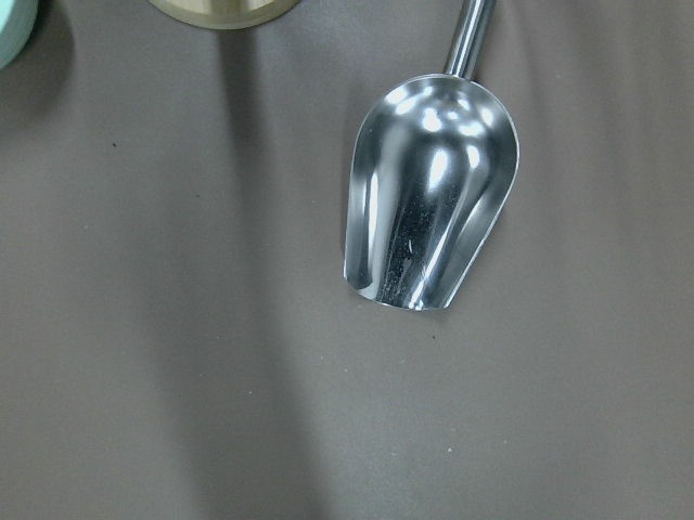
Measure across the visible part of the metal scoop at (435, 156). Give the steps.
Actual size: about 17.0 cm
Edges: (414, 309), (452, 43)
Size in the image = sqrt((452 - 414)^2 + (309 - 43)^2) = 269 px
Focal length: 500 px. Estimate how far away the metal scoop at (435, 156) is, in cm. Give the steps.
Depth = focal length * actual size / size in the image = 500 * 17.0 / 269 = 31.6 cm
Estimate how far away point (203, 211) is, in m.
0.338
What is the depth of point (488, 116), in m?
0.296
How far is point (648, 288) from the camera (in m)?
0.341
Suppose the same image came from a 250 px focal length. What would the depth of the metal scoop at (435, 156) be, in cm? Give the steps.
Depth = focal length * actual size / size in the image = 250 * 17.0 / 269 = 15.8 cm
